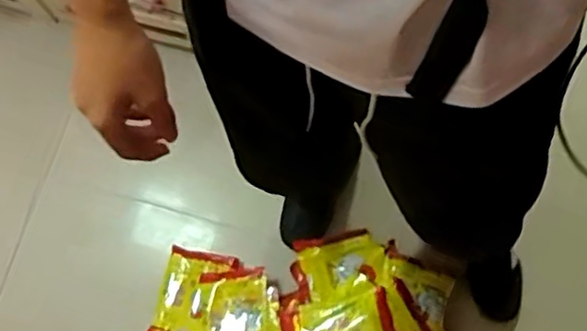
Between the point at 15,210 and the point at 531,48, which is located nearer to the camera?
the point at 531,48

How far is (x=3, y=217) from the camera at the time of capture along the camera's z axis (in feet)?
5.207

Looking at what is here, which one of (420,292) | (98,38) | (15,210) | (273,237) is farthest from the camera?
(15,210)

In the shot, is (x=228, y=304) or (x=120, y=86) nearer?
(x=120, y=86)

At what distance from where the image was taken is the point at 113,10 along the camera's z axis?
0.465 m

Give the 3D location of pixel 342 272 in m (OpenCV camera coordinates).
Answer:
(0.102, 0.220, 1.319)

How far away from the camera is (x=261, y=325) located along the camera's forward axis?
4.292 feet

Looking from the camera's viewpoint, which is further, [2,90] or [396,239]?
[2,90]

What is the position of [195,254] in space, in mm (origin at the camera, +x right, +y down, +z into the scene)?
(-216, 196, 1421)

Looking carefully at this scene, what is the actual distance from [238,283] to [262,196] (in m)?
0.215

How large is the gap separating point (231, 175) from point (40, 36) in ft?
2.202

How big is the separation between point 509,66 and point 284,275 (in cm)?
96.0

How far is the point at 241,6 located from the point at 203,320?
92.9 cm

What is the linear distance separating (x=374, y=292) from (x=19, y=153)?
0.998 meters

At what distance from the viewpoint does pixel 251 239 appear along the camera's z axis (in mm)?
1411

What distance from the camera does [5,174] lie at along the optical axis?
5.414 feet

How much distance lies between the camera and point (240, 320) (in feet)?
4.298

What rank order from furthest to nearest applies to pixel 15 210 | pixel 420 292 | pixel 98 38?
pixel 15 210 > pixel 420 292 > pixel 98 38

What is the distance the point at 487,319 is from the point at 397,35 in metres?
1.017

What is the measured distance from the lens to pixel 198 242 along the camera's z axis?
4.698 ft

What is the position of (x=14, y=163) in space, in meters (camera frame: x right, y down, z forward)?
(-0.712, -0.006, 1.660)

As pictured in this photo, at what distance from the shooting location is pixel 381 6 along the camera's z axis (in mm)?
462

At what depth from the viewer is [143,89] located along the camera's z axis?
499 millimetres
